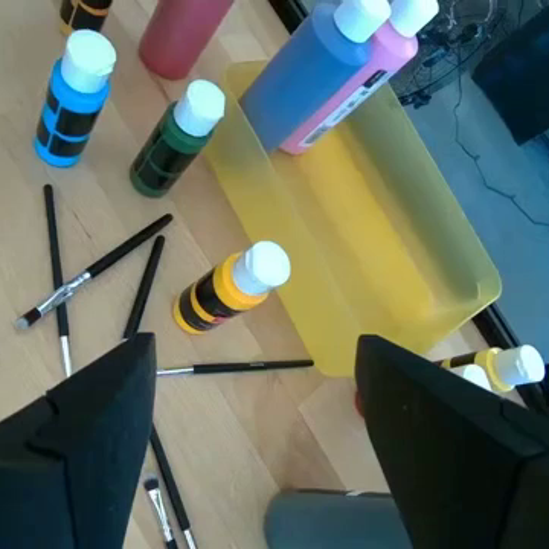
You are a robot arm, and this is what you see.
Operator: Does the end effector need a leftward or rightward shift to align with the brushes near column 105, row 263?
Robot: Left for the brushes near column 105, row 263.
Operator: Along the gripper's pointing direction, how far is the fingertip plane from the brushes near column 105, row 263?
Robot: Approx. 0.214 m.
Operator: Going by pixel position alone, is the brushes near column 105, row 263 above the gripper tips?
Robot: Yes.
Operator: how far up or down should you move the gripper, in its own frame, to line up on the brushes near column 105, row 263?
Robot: Move the gripper 0.055 m down.
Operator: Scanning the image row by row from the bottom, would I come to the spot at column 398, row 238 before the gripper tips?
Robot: No.
